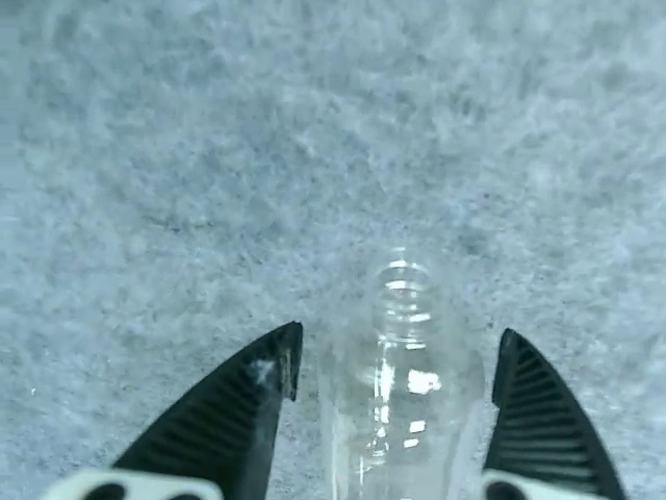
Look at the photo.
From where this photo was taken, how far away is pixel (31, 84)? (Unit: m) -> About 0.112 m.
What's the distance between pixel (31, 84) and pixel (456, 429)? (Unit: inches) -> It comes to 6.0 in.
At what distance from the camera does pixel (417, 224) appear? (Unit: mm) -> That's 117 mm.
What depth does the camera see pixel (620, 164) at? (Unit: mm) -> It's 101 mm away.
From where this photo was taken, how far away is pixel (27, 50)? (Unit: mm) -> Its depth is about 108 mm.
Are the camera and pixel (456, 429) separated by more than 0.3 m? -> no
